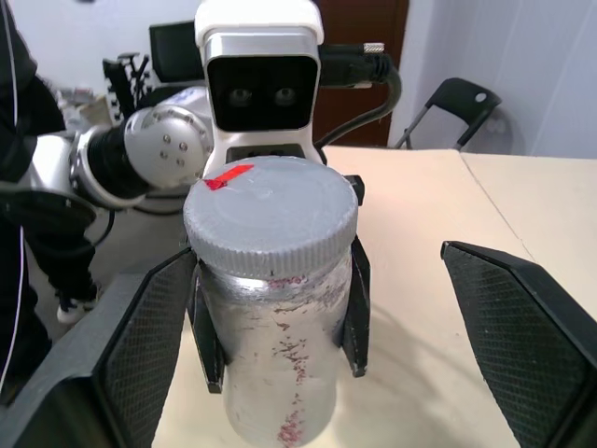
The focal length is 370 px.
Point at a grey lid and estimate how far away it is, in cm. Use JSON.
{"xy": [281, 219], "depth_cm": 8.9}
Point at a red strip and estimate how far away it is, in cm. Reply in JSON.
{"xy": [215, 184], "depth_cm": 10.5}
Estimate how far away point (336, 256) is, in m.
0.088
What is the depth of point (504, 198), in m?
0.500
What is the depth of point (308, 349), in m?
0.103
